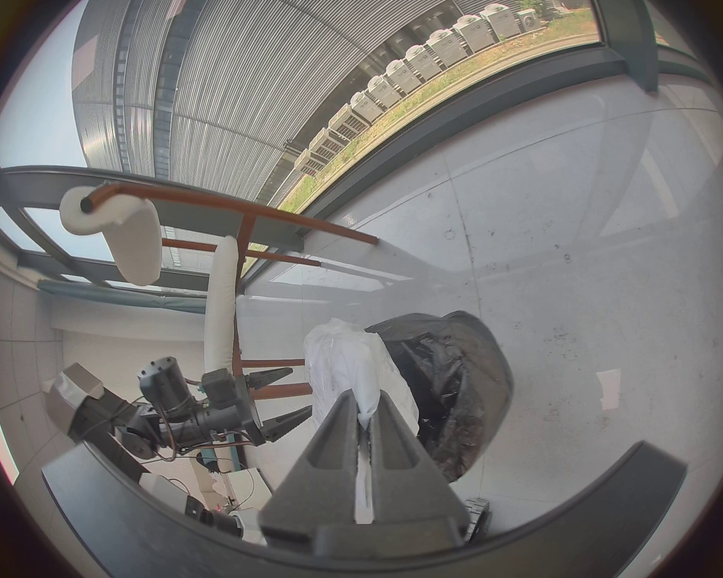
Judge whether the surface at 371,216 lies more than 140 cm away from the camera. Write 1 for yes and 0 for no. 0
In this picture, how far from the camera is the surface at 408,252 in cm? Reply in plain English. I'd say 55.0 cm.
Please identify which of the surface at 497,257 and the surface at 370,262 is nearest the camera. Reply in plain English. Closer: the surface at 497,257
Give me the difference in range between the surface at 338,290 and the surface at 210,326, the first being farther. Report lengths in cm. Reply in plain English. Approximately 46.7 cm.
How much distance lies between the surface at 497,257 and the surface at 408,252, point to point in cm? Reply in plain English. roughly 23.7 cm
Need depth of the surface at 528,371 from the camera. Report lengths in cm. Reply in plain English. Estimated at 30.4 cm.
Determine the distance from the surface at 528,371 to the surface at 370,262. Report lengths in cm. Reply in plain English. It comes to 52.4 cm.
